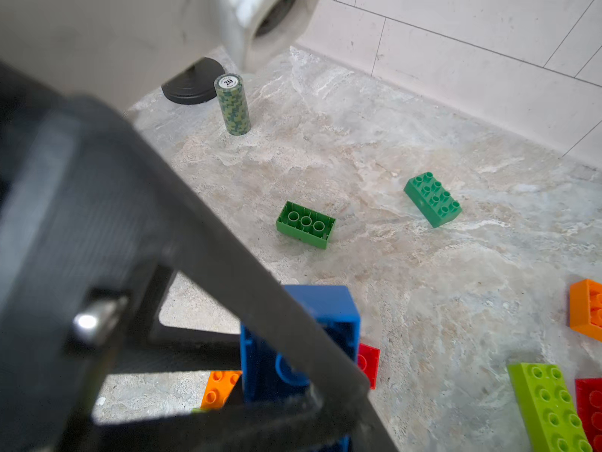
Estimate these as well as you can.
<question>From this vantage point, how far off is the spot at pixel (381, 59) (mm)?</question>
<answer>Roughly 462 mm</answer>
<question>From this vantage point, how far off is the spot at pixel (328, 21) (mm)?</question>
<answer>Roughly 469 mm</answer>
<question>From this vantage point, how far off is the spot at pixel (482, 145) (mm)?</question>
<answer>Roughly 415 mm</answer>
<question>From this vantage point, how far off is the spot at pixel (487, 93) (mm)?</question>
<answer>Roughly 411 mm</answer>
